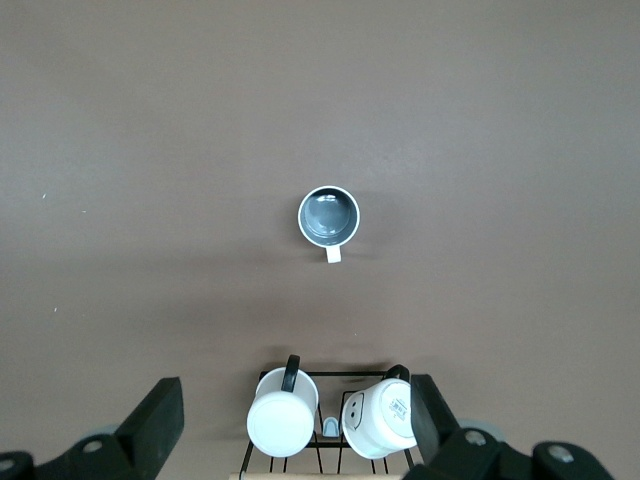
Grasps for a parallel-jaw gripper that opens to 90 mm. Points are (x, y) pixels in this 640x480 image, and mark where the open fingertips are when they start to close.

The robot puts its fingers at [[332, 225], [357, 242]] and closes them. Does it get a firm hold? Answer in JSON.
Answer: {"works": true}

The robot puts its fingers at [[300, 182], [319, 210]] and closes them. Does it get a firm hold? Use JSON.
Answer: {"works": true}

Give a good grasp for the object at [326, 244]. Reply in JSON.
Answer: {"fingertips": [[292, 226], [347, 250]]}

